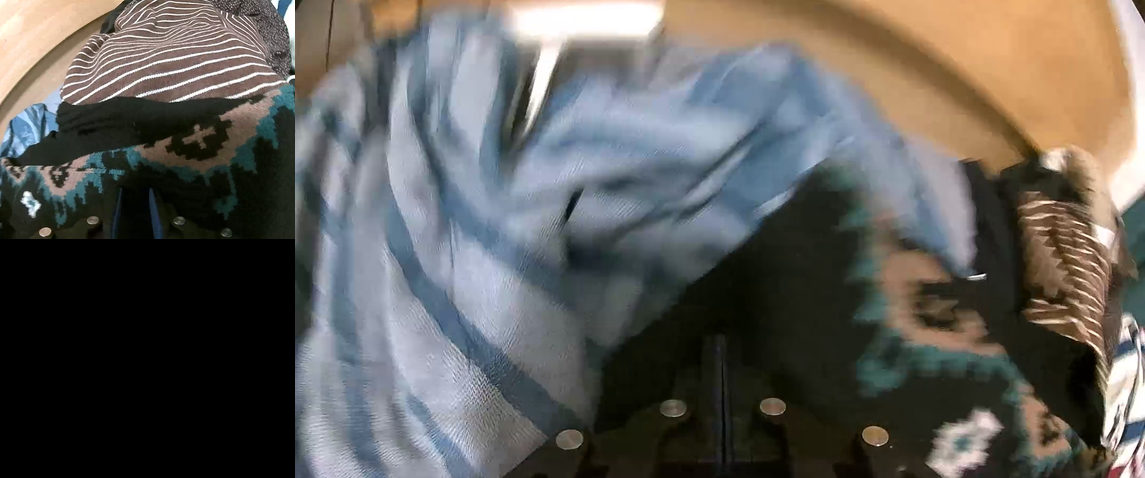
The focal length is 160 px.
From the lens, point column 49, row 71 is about 41 cm away.
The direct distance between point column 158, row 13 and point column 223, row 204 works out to 30 cm.
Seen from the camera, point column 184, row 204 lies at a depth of 10 cm.
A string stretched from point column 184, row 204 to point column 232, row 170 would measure 4 cm.
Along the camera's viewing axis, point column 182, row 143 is 10 cm out.
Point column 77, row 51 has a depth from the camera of 43 cm.
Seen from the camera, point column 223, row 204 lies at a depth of 8 cm.
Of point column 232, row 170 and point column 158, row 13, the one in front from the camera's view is point column 232, row 170.
